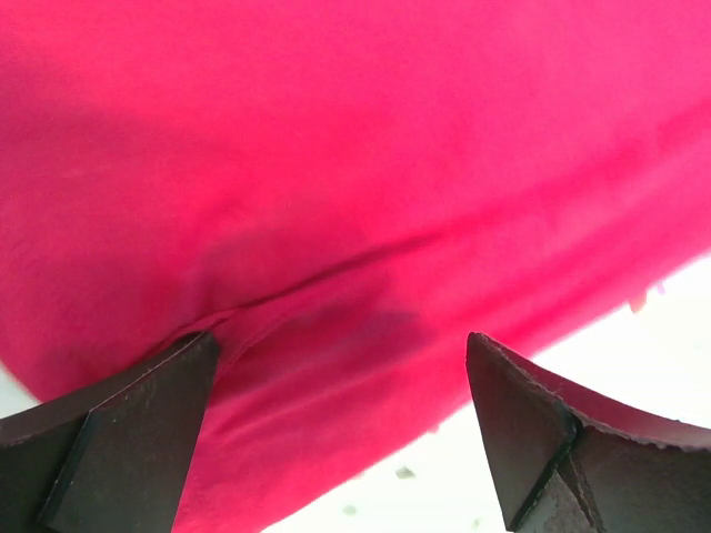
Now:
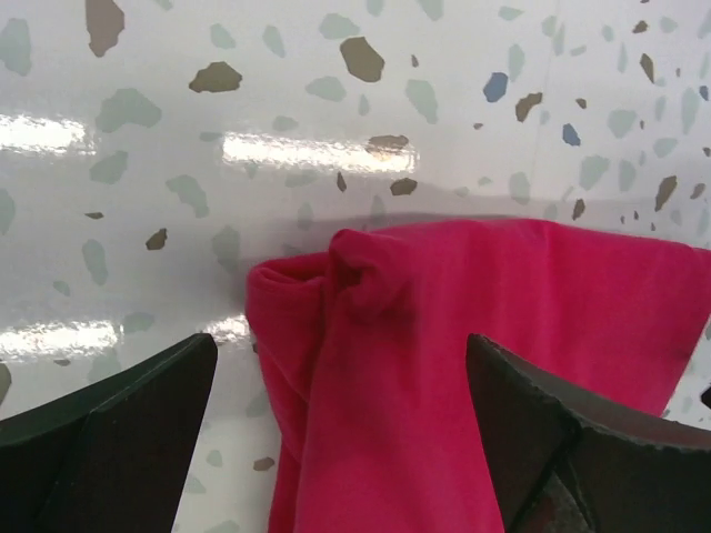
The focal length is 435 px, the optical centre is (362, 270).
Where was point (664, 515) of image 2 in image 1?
on the gripper
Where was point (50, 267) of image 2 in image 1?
out of view
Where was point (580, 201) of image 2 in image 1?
out of view
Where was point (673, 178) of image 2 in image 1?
out of view
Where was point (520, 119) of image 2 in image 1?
out of view
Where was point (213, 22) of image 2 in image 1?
out of view
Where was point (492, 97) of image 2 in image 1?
out of view
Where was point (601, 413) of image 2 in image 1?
on the gripper
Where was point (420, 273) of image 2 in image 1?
out of view
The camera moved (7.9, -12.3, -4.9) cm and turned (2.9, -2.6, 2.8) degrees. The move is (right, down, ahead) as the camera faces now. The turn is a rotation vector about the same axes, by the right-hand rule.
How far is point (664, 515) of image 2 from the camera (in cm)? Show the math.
Same point in image 1: it moves with the camera, so can't triangulate
Estimated depth: about 5.7 cm
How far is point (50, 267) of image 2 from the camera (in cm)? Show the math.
Same point in image 1: out of view, so can't triangulate
Estimated depth: about 16.0 cm
